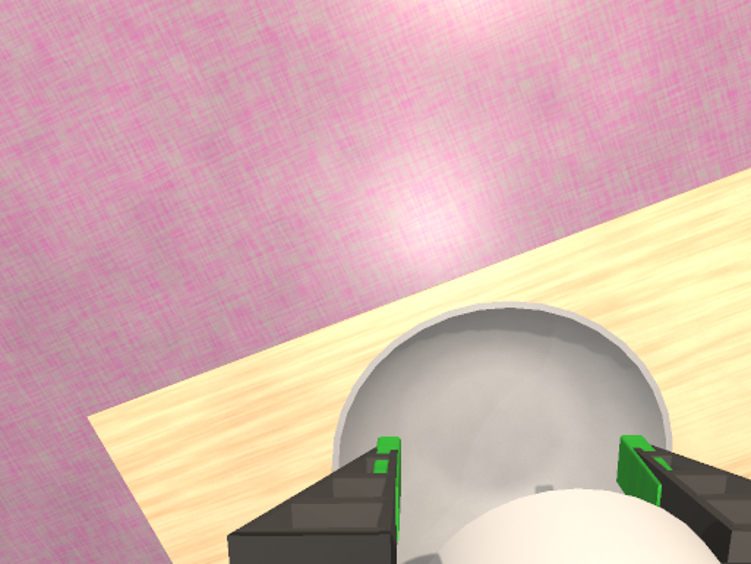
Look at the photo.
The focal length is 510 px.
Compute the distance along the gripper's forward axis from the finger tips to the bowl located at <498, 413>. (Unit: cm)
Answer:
8.9 centimetres.
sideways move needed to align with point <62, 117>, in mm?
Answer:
191 millimetres to the left.
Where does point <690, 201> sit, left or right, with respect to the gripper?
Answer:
Right.
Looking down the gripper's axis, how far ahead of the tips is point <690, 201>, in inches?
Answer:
3.6 inches.
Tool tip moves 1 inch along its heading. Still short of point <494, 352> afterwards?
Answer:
Yes.
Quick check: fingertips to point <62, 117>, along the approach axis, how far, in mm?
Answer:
91 millimetres.
